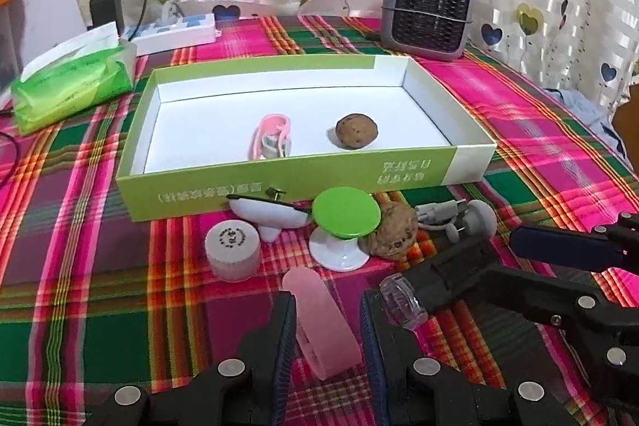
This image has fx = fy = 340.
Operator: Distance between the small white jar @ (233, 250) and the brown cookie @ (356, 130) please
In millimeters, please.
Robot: Estimated: 122 millimeters.
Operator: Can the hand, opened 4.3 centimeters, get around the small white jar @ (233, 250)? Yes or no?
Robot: Yes.
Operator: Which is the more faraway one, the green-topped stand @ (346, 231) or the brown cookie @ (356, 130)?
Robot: Looks like the brown cookie.
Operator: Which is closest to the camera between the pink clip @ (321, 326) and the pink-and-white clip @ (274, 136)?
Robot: Should be the pink clip.
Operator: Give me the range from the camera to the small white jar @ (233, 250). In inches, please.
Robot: That's 6.2 inches.
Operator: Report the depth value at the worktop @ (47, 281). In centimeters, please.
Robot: 14.8 centimeters, roughly.
